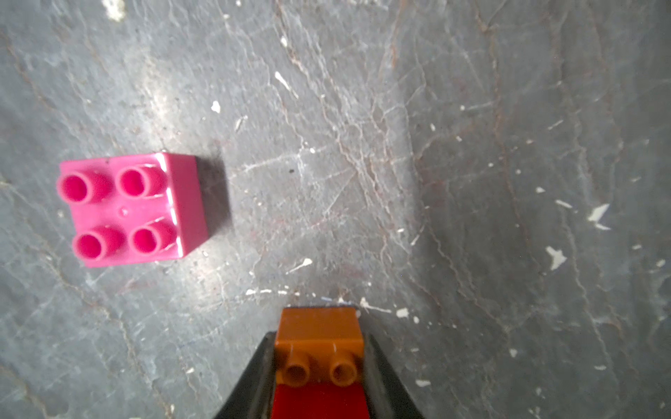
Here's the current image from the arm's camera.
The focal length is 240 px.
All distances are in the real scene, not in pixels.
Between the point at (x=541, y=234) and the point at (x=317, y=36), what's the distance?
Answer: 120 mm
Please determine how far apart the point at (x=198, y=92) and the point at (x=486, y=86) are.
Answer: 109 mm
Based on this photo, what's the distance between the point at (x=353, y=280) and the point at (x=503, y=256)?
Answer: 67 mm
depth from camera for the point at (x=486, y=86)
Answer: 91 mm
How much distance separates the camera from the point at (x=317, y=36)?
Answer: 85 mm
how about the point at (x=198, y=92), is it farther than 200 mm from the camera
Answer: no
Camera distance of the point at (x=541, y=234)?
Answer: 102 mm
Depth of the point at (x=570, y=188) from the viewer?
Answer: 99 mm
